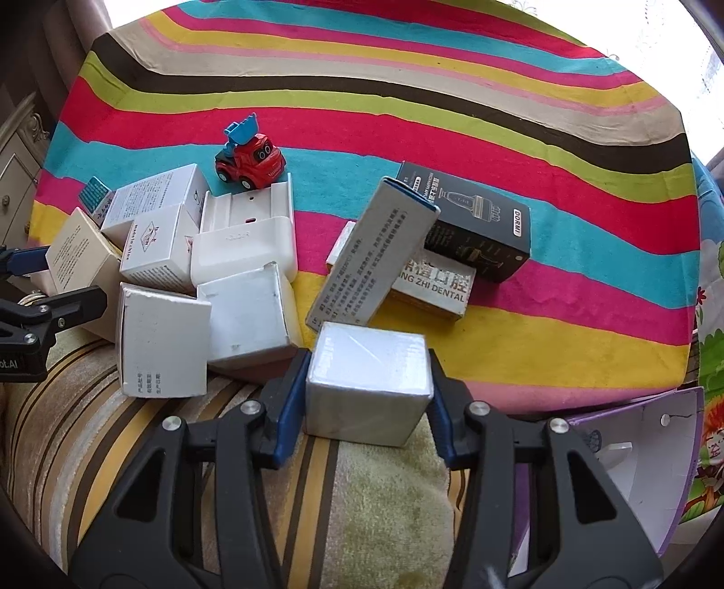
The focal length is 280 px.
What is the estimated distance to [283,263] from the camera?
0.14 meters

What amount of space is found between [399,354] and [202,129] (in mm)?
294

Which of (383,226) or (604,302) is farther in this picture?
(604,302)

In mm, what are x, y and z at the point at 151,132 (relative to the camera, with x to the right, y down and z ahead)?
(-266, -184, 230)

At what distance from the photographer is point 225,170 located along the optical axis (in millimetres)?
182

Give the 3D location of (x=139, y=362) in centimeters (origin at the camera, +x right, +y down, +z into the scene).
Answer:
(-8.4, 3.0, 7.4)

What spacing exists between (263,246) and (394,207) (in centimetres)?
7.6

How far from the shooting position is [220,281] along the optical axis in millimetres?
123

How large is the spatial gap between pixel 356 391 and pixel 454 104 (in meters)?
0.31

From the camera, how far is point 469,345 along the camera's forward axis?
150 mm

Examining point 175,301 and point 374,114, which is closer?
point 175,301

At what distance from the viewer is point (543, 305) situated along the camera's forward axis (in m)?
0.16

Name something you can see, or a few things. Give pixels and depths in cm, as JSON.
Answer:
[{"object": "grey box", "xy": [371, 254], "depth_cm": 11.0}, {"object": "brown-striped cushion", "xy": [371, 490], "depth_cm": 8.4}, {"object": "red toy truck", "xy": [249, 159], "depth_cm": 16.7}, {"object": "dark box", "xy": [475, 227], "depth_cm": 13.6}, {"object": "small white cube-like box", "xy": [369, 385], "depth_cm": 8.8}]

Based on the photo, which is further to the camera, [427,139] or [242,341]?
[427,139]

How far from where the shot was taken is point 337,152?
208 millimetres

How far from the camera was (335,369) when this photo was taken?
9.2cm

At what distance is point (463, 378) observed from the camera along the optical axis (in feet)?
0.47

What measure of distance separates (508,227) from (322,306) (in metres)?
0.11
